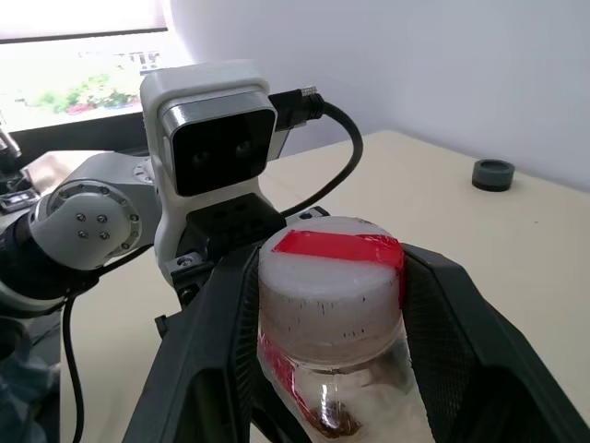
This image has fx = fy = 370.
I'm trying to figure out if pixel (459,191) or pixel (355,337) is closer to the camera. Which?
Pixel (355,337)
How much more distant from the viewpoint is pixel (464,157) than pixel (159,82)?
~57.6 centimetres
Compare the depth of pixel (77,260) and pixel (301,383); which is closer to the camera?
Pixel (301,383)
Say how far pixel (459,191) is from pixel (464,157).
~15.2 centimetres
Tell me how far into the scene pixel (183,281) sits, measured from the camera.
~14.6 centimetres
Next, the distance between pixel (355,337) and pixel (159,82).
~10.6 centimetres
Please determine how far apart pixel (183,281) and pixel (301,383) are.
~7.0 centimetres
